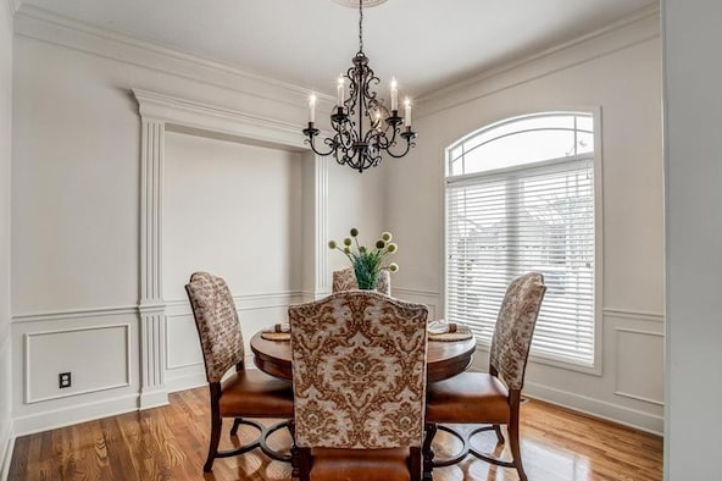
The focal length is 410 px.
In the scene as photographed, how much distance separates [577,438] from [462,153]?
8.63 feet

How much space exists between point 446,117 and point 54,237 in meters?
3.53

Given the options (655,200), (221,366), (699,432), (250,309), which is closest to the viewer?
(699,432)

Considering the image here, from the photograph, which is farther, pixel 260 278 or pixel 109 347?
pixel 260 278

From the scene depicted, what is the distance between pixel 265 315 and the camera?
4194 mm

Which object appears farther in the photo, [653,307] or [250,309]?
[250,309]

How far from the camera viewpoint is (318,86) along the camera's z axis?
407 cm

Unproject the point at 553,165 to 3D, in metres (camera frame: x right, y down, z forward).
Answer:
(1.57, -0.61, 3.35)

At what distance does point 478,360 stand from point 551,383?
717 mm

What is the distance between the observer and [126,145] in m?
3.19

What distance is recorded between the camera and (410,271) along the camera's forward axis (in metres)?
4.54

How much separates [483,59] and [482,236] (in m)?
1.56

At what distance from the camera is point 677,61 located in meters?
0.62

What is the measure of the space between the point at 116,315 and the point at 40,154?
1.25m

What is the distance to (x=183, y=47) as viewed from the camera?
3.30 meters

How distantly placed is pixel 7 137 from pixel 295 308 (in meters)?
2.47

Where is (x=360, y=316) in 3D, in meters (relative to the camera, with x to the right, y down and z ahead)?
(0.00, 0.27, 1.47)

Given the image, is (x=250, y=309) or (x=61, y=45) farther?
(x=250, y=309)

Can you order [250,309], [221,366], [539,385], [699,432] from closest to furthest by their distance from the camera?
[699,432], [221,366], [539,385], [250,309]

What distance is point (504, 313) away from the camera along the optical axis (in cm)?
247

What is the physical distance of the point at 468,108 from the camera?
3.98 metres

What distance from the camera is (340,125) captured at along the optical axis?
2.40 metres

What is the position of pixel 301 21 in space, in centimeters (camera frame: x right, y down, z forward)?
(-42, -155, 291)
